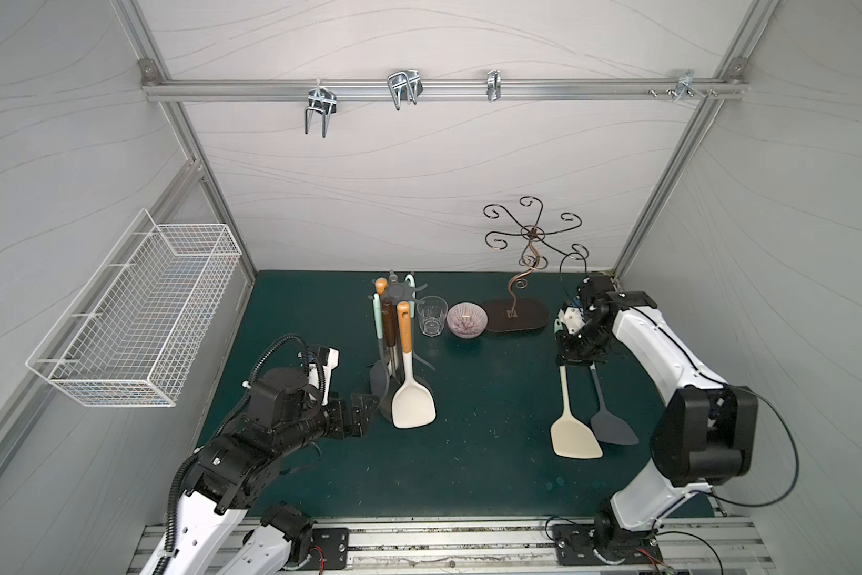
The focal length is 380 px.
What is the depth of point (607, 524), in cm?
67.1
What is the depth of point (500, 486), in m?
0.828
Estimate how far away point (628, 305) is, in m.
0.627
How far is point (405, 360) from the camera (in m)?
0.726
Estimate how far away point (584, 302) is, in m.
0.752
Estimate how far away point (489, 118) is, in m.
0.897
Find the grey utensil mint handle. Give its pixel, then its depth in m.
(379, 369), 0.885 m
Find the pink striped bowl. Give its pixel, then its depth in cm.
(467, 320), 110.1 cm
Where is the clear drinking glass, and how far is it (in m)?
(431, 309), 1.085 m
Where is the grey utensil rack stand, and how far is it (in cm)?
(398, 292), 64.8 cm
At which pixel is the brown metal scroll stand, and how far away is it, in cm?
(512, 314), 111.1 cm
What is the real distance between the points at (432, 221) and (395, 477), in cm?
69.4
